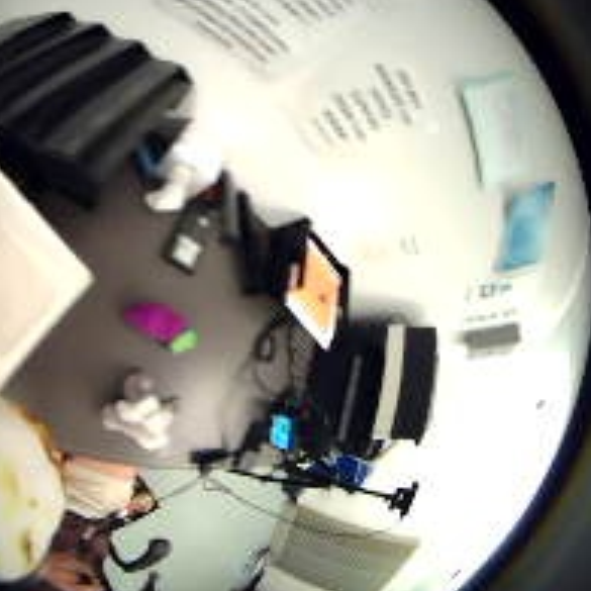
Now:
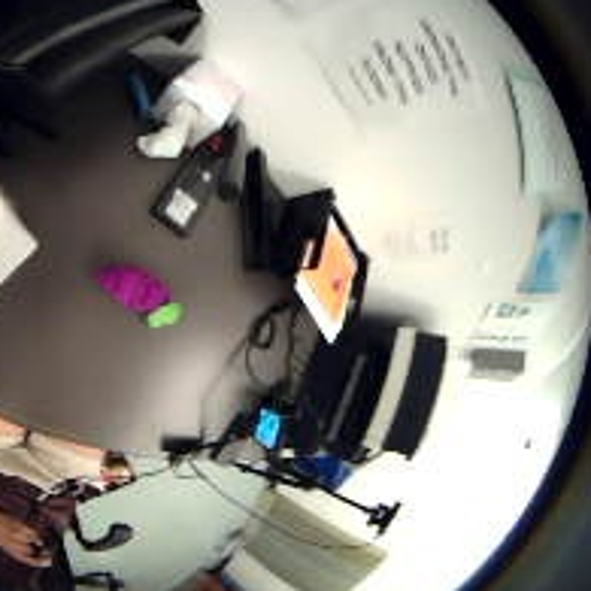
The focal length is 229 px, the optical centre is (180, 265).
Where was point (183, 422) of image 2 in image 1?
[207, 435]
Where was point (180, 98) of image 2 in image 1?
[178, 160]
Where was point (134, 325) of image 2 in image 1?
[160, 354]
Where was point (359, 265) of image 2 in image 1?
[341, 277]
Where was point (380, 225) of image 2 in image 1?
[355, 240]
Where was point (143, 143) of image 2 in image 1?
[150, 200]
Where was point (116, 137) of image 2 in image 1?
[127, 196]
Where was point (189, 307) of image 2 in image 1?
[201, 333]
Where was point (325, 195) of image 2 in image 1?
[303, 223]
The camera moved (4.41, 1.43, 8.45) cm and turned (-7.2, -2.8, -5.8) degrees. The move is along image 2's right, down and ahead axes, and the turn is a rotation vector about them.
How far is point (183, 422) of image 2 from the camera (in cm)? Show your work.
Match in image 1: (207, 435)
Lens distortion: too large to triangulate
Depth: about 44.1 cm
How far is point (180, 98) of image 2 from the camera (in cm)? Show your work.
Match in image 1: (178, 160)
Lens distortion: too large to triangulate
Depth: about 33.9 cm
